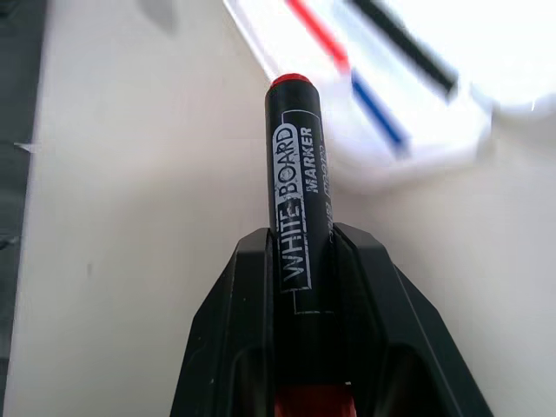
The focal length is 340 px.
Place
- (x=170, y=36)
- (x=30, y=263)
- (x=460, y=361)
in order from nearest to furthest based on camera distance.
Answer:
1. (x=460, y=361)
2. (x=30, y=263)
3. (x=170, y=36)

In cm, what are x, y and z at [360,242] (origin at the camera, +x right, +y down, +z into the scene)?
(1.9, 0.7, 7.5)

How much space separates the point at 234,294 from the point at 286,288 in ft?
0.057

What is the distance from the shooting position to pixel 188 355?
0.193 ft

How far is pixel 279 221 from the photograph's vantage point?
0.087m

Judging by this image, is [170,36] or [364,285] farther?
[170,36]

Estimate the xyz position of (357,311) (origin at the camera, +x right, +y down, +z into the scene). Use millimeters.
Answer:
(16, 20, 65)

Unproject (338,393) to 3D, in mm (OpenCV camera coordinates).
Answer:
(13, 38, 69)

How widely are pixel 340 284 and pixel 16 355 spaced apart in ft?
0.434

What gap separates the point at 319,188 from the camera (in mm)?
90

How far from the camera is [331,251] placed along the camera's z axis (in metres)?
0.082

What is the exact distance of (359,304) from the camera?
64 millimetres

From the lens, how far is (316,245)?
0.081 metres

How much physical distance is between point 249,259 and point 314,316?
0.020 m

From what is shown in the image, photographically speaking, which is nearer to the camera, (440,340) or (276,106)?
(440,340)

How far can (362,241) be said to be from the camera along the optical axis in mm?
76

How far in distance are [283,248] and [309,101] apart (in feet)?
0.157

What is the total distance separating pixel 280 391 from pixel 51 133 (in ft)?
0.612

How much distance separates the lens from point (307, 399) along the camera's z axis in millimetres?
69

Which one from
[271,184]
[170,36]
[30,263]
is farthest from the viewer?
[170,36]

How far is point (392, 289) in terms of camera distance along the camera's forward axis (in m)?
0.063

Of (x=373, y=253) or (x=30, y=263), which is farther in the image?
(x=30, y=263)

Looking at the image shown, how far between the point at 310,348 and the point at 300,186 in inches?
1.52
